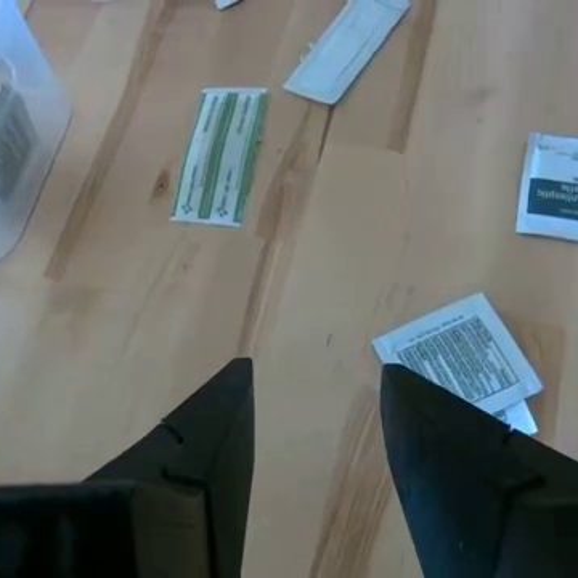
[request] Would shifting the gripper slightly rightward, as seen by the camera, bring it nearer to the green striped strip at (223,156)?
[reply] no
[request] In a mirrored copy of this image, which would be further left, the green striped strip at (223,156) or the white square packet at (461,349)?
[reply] the white square packet
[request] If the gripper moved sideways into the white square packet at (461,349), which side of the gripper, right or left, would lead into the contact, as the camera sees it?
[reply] right
